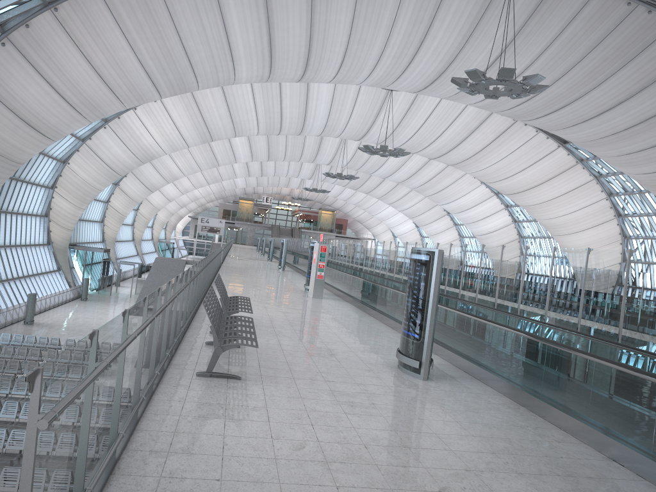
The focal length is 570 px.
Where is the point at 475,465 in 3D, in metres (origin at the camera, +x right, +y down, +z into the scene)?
(1.28, 1.90, 4.92)

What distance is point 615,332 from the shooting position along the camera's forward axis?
811cm

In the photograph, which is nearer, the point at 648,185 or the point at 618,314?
the point at 618,314

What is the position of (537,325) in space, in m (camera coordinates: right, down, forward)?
(3.57, 1.35, 9.67)

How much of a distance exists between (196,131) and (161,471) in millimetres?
44876

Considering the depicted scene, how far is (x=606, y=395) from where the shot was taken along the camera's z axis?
5873mm

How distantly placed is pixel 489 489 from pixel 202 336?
6.01 m

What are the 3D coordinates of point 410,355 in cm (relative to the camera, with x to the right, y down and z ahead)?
(122, 160, 832)

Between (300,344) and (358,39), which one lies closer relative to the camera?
(300,344)

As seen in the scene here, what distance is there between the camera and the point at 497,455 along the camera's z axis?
524cm

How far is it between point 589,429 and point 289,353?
4.43 metres

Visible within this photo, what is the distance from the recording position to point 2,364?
71.9 feet

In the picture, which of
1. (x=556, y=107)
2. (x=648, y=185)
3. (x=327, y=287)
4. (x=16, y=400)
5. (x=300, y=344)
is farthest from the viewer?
(x=648, y=185)

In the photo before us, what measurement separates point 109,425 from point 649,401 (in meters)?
4.74

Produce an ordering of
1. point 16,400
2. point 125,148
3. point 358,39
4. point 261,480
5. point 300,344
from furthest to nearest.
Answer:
1. point 125,148
2. point 358,39
3. point 16,400
4. point 300,344
5. point 261,480

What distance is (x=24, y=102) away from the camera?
26.7 m

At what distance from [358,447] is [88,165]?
44.5 metres

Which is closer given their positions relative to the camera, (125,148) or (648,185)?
(648,185)

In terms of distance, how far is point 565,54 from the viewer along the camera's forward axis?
94.0 feet

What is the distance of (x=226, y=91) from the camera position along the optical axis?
4286 cm

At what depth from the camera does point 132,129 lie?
143 feet

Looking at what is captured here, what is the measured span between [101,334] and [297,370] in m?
4.44

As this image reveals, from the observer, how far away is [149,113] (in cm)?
4277
